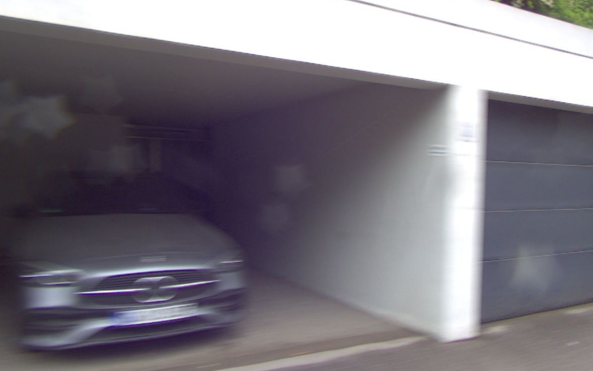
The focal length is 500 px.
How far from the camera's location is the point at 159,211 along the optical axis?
4.64 meters

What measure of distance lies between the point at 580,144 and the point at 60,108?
738cm

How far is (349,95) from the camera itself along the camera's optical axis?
558 centimetres

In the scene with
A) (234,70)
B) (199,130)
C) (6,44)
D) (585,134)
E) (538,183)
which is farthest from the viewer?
(199,130)

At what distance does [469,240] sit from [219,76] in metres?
3.04

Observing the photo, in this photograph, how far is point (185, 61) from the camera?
4780mm

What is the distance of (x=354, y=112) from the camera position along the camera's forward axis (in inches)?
219

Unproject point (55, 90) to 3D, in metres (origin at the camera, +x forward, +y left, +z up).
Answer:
(6.40, 3.10, 1.17)

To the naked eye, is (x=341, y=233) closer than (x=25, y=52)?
No

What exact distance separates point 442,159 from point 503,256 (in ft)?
5.04

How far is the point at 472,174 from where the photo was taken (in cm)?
452

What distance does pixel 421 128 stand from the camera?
15.3 ft

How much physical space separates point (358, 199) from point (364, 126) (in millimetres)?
768

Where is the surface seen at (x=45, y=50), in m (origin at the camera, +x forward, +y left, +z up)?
(4.42, 2.23, 1.15)

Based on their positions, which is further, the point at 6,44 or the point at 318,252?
the point at 318,252

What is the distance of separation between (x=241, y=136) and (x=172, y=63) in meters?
3.41

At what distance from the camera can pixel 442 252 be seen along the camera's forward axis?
444 centimetres

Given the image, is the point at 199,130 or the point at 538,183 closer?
the point at 538,183

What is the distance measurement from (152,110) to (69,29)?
5277mm

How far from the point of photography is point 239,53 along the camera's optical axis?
11.5 feet

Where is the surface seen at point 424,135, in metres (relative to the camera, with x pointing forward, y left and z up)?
(4.61, -1.19, 0.45)

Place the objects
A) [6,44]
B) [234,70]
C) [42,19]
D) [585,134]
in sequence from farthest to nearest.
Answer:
[585,134]
[234,70]
[6,44]
[42,19]

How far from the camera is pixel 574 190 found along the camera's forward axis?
5937 mm
